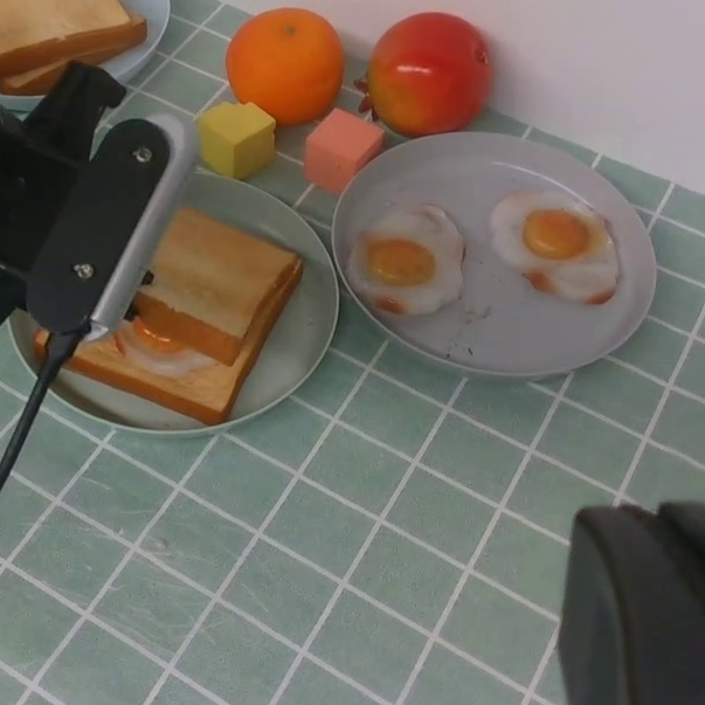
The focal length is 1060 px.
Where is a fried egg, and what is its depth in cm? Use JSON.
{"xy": [407, 254], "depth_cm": 62.3}
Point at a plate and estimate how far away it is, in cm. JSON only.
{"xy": [511, 332], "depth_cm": 59.9}
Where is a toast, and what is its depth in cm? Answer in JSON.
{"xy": [28, 8], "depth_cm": 71.4}
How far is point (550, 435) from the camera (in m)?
0.56
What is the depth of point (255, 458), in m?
0.56
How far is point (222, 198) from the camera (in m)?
0.65
